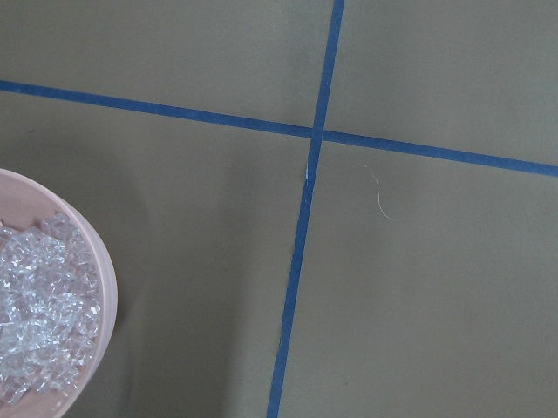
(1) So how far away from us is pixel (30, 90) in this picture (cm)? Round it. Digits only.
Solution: 39
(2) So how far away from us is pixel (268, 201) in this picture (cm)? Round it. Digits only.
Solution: 38
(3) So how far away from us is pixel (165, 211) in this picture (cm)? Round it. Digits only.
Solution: 37
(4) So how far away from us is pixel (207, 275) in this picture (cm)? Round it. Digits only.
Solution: 37
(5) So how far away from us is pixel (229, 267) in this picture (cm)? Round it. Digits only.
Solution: 37
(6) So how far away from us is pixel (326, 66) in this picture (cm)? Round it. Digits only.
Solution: 39
